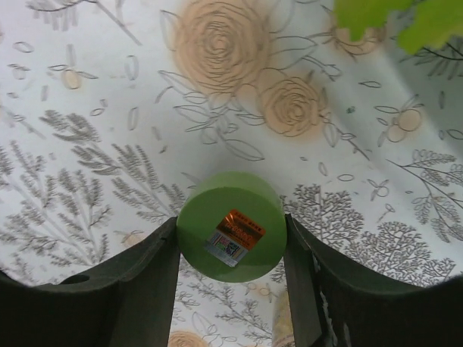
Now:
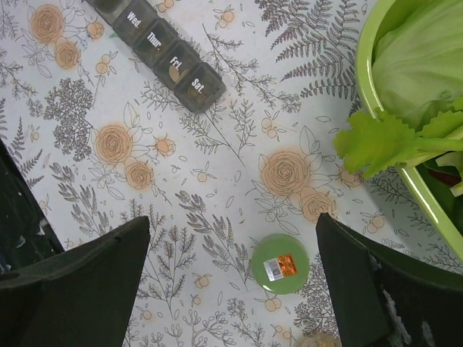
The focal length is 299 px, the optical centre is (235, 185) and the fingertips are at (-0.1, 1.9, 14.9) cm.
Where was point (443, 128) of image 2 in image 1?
out of view
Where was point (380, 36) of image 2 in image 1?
out of view
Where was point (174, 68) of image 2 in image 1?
out of view
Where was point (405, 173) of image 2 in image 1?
out of view
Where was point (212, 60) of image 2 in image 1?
out of view
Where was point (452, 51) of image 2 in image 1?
out of view
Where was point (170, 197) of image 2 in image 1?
[36, 124]
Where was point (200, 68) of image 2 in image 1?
out of view
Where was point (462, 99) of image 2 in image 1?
out of view
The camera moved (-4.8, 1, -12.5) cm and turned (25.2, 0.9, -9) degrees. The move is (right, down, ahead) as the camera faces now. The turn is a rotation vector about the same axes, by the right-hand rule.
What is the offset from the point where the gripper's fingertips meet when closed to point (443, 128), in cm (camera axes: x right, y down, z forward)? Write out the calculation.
In image 1: out of view, so can't triangulate
Estimated depth ≈ 16.2 cm
Right of the camera = (x − centre x) × depth ÷ focal length = (443 − 235) × 16.2 ÷ 299 = 11.3 cm
Down from the camera = (y − centre y) × depth ÷ focal length = (128 − 185) × 16.2 ÷ 299 = -3.1 cm
From the fingertips = (right, down, depth) − fingertips = (11.3, -3.1, 16.2) − (-0.1, 1.9, 14.9) = (11.4, -5.0, 1.3) cm
Between the fingers? no
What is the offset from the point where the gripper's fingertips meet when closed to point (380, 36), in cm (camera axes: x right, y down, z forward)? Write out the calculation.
In image 1: out of view, so can't triangulate
Estimated depth ≈ 19.7 cm
Right of the camera ≈ 9.7 cm
Down from the camera ≈ -9.9 cm
From the fingertips = (right, down, depth) − fingertips = (9.7, -9.9, 19.7) − (-0.1, 1.9, 14.9) = (9.8, -11.8, 4.8) cm
Between the fingers? no
